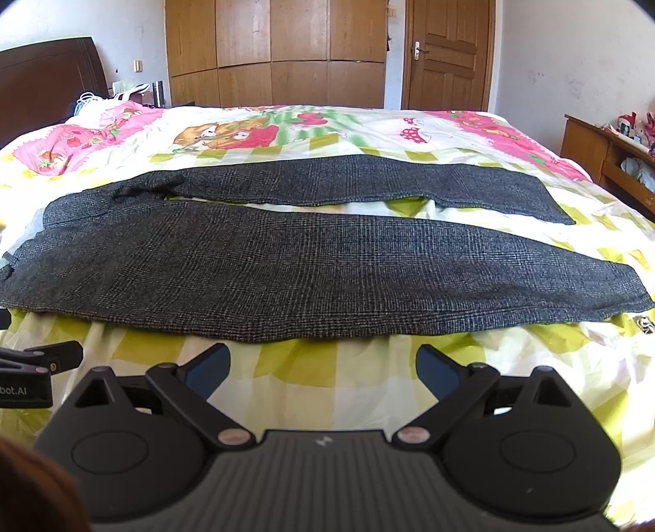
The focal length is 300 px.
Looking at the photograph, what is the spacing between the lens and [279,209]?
33.5 centimetres

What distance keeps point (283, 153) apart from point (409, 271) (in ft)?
1.226

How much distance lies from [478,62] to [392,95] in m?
0.987

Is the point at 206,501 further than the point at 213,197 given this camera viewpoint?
No

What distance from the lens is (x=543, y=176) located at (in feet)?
1.592

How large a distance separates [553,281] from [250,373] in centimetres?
28.9

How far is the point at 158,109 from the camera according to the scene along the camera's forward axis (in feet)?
3.427

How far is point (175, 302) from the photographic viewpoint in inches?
8.69

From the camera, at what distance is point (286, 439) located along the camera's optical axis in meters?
0.056

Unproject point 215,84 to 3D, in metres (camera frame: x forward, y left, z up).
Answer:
(1.868, 0.814, 1.449)

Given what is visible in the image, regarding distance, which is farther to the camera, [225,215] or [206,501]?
[225,215]

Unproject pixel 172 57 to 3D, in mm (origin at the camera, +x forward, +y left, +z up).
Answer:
(1683, 1166, 1688)

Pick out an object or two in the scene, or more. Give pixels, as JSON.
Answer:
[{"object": "wooden side cabinet", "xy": [605, 160]}]

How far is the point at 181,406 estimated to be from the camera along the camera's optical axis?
0.065m

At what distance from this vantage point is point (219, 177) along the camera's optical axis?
34.0cm

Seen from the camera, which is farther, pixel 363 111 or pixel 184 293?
pixel 363 111

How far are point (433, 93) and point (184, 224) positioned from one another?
288.7cm

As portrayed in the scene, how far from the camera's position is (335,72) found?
185.6 centimetres
